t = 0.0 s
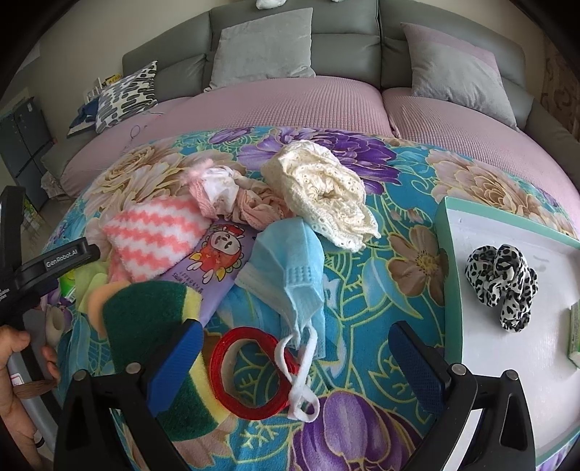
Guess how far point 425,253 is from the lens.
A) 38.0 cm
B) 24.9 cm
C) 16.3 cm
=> C
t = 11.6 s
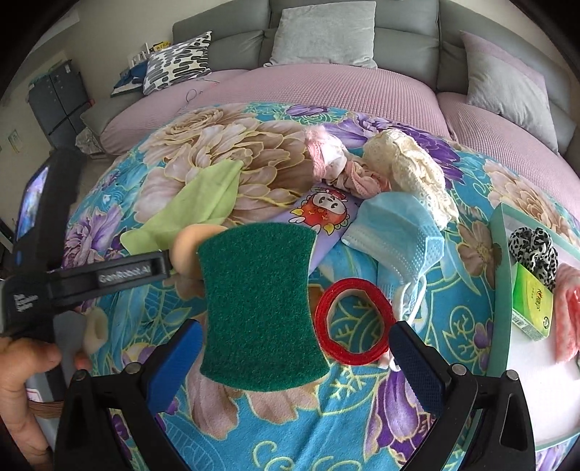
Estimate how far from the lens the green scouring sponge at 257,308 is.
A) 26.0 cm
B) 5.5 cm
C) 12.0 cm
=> C
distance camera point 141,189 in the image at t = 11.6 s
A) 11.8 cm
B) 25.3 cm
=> B
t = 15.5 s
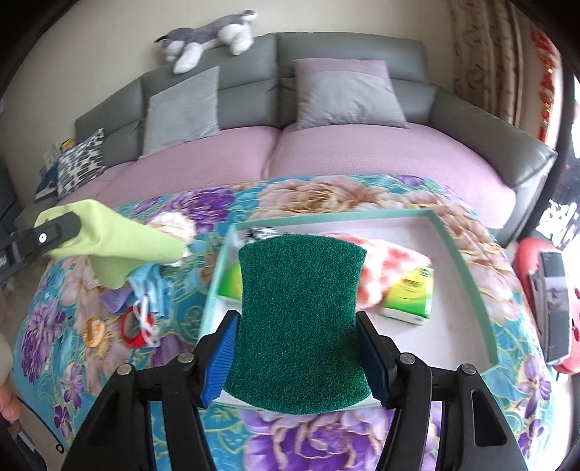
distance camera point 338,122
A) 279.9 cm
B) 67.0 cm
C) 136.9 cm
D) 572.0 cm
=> B
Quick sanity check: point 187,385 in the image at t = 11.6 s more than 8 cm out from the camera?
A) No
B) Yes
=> B
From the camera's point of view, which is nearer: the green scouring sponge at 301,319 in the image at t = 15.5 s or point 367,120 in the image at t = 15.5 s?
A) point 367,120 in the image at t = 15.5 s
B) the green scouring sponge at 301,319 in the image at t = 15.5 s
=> B
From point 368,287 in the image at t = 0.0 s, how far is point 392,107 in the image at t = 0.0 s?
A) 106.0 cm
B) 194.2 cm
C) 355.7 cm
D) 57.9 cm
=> D
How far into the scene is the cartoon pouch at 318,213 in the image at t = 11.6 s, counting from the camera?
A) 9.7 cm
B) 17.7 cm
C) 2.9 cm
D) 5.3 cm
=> B
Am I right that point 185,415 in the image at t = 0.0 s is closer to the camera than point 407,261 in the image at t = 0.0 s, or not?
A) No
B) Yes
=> B
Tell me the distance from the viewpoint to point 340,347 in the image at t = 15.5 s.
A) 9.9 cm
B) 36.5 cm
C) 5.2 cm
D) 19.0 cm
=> A
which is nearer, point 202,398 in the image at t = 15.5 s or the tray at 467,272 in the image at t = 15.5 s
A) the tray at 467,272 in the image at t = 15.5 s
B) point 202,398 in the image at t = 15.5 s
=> B
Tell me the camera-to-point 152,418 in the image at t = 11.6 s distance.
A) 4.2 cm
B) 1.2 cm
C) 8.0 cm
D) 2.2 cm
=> A
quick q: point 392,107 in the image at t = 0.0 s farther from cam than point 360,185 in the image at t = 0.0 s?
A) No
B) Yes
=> B
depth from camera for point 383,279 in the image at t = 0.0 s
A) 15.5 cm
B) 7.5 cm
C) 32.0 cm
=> A
